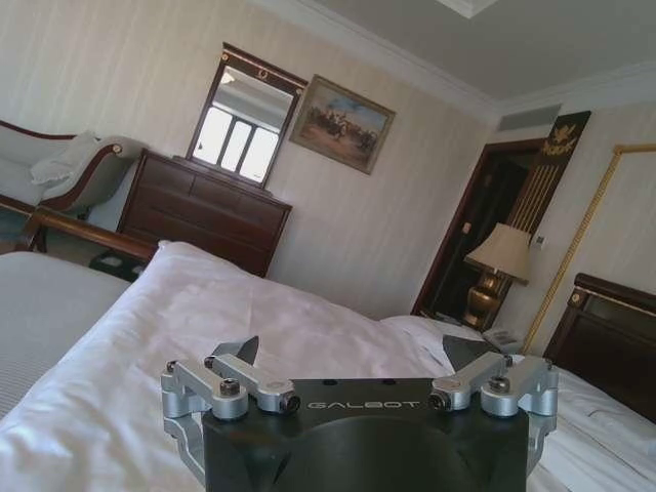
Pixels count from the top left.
Would you say the surface at (371, 107) lies more than 30 feet from where the camera is?
Nope.
Say the depth of the surface at (56, 208). Reply in plain English.
Somewhere near 8.5 feet.
How far does the camera sit from the surface at (537, 107)? Reply in plain English.
Somewhere near 10.7 feet.
Would you say the surface at (384, 134) or the surface at (432, 23) is farther from the camera? Reply in plain English.
The more distant is the surface at (384, 134).
Camera-to-surface at (127, 145) range? Reply in plain English.
8.7 feet, roughly.
Could you estimate how far the surface at (75, 290) is from the camera? Reply in plain English.
The depth is 4.2 feet.
